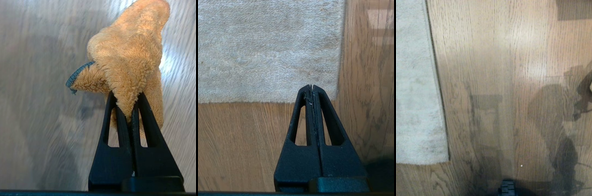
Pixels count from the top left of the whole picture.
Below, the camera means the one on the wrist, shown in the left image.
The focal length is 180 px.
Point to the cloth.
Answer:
(127, 54)

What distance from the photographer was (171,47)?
32.6cm

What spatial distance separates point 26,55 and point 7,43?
4.2cm

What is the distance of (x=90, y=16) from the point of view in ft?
1.085

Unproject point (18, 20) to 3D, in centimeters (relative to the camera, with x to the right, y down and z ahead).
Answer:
(-15.3, -15.0, 34.7)

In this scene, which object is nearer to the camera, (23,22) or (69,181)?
(23,22)

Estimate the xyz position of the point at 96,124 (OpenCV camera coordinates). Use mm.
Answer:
(-3, 58, 383)

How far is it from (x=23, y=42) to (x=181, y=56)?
31.4cm

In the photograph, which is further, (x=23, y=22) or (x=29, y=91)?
(x=29, y=91)

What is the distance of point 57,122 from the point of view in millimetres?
392

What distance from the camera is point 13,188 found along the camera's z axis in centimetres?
44.9

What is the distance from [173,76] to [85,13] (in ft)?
0.688

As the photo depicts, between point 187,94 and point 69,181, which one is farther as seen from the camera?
point 69,181

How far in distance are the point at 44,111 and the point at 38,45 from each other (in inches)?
5.41

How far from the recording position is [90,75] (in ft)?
0.427

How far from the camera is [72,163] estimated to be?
41.4 centimetres

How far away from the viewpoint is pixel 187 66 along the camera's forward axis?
0.333 meters

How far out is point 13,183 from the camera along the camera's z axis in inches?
17.66
